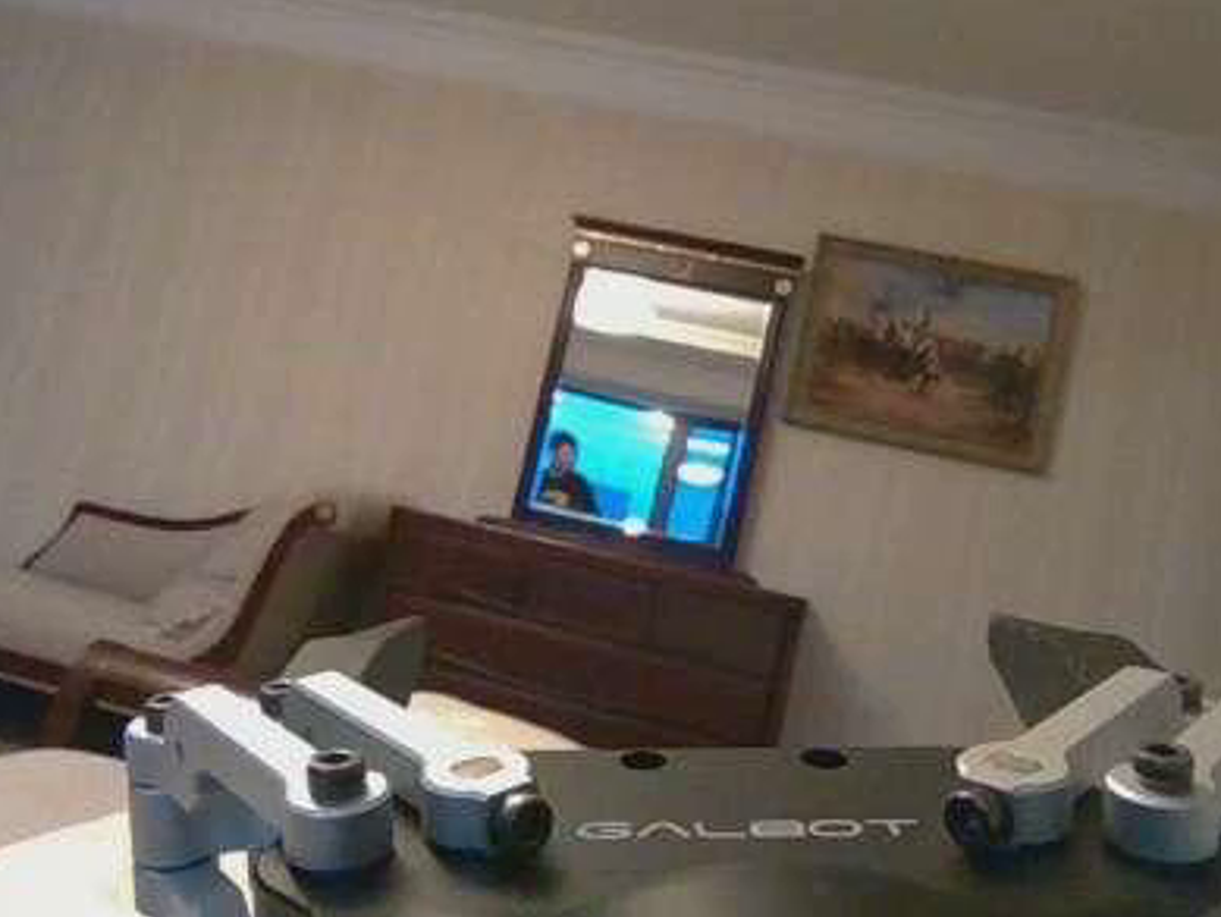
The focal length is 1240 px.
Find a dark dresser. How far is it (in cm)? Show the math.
Location: (613, 648)
Edges: (379, 597), (787, 687)
Apparent size = √((787 − 379)² + (687 − 597)²) = 418 px
Actual size ≈ 110.3 cm
Depth = focal length × actual size ÷ apparent size = 1240 × 110.3 ÷ 418 = 327.2 cm
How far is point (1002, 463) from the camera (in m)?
3.65
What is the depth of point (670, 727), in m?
3.16
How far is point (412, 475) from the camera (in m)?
3.84
